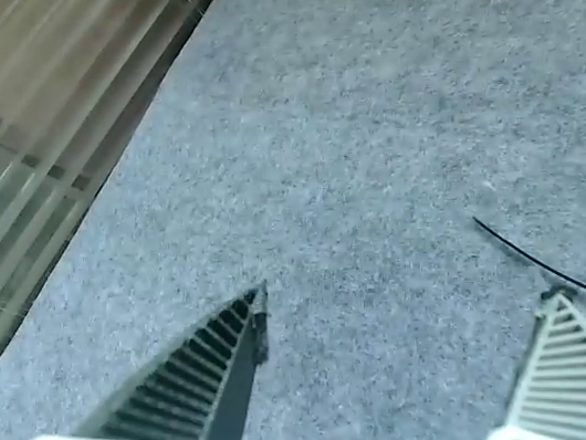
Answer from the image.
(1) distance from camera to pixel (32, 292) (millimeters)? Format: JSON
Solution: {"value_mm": 439}
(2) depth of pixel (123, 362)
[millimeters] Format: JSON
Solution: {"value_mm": 308}
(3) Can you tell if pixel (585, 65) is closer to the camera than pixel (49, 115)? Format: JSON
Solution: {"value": true}
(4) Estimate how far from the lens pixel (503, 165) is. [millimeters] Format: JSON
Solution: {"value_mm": 224}
